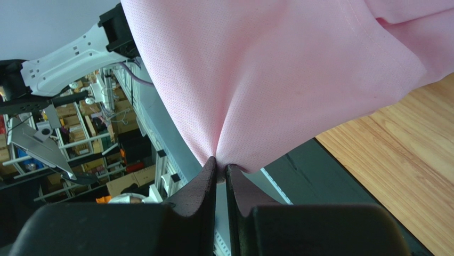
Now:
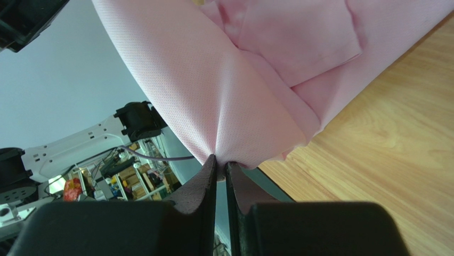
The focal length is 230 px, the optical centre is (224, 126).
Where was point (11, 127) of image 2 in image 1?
out of view
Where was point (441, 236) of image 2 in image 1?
out of view
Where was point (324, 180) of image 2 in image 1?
[406, 134]
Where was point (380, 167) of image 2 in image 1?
out of view
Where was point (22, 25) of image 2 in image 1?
out of view
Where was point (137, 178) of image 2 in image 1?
[78, 120]
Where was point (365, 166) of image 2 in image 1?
out of view
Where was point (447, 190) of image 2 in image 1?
out of view
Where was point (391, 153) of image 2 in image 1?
out of view
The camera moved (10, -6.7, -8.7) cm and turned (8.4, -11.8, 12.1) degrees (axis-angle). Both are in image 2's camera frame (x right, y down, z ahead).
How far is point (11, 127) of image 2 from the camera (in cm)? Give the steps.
Same point in image 1: out of view, so can't triangulate
Depth ≈ 70.6 cm
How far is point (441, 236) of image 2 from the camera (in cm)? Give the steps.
Same point in image 1: out of view, so can't triangulate
Depth ≈ 17.7 cm
